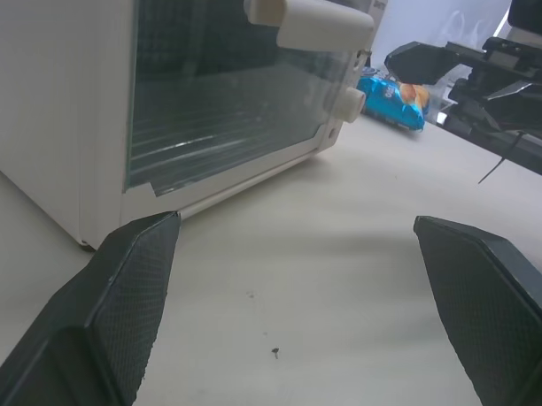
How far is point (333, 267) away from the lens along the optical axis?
0.261 metres

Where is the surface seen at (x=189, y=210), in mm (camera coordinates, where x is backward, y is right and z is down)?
(-237, -55, 5)

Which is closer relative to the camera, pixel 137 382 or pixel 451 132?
pixel 137 382

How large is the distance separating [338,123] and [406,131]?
0.886 ft

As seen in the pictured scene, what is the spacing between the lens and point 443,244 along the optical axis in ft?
0.282

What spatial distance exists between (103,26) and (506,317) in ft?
0.507

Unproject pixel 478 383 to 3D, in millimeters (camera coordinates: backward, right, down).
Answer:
(-71, 43, 38)

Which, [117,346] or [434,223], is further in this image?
[434,223]

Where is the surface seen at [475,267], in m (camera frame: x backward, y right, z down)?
(-0.073, 0.043, 0.014)

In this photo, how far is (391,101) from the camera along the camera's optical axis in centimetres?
58.1

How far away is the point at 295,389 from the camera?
0.585ft

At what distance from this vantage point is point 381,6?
0.989 ft

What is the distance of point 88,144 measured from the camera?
161 mm

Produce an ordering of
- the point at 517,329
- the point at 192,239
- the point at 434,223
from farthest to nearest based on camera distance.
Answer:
the point at 192,239 > the point at 434,223 > the point at 517,329

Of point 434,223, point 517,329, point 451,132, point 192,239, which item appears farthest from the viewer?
point 451,132

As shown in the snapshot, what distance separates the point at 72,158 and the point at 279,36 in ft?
0.399

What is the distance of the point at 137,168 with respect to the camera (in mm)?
184

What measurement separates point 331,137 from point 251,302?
235mm

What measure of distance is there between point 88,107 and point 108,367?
0.125 meters

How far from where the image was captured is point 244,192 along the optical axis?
31.2 cm

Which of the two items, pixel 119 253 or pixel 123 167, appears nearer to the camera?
pixel 119 253

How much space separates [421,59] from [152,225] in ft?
0.761

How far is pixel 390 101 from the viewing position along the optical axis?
0.582 meters
